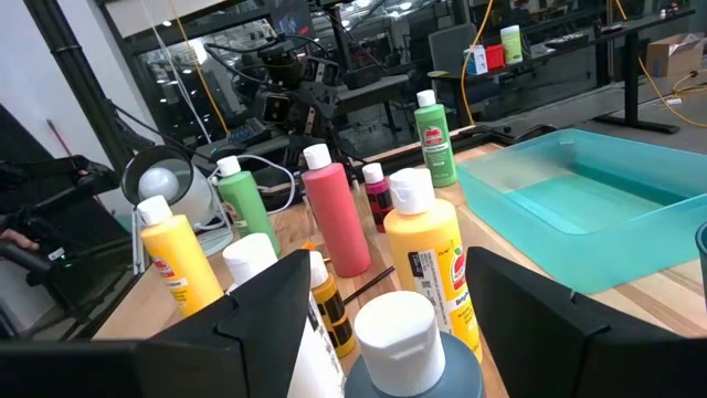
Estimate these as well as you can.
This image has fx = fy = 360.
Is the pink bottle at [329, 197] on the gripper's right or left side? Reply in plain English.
To reach the pink bottle at [329, 197], the hand has to go left.
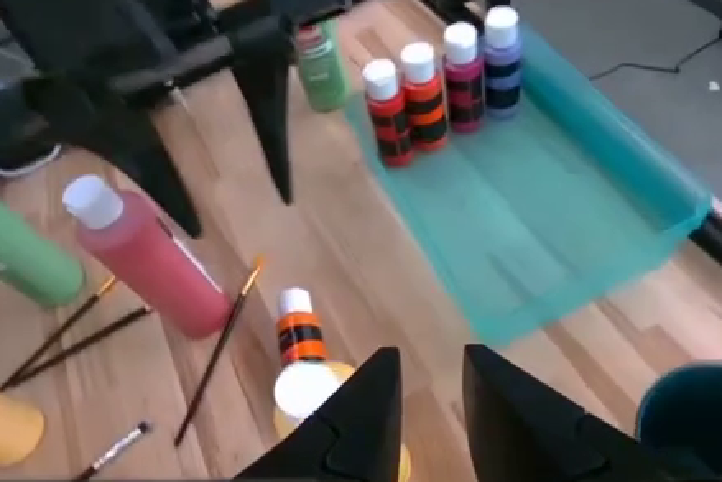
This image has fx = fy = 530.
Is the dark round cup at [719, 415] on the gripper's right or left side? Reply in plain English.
To reach the dark round cup at [719, 415], the hand has to go right.
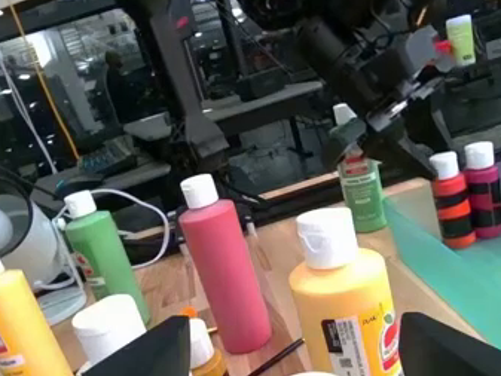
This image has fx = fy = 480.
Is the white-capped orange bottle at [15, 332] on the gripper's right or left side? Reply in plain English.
To reach the white-capped orange bottle at [15, 332], the hand has to go left.
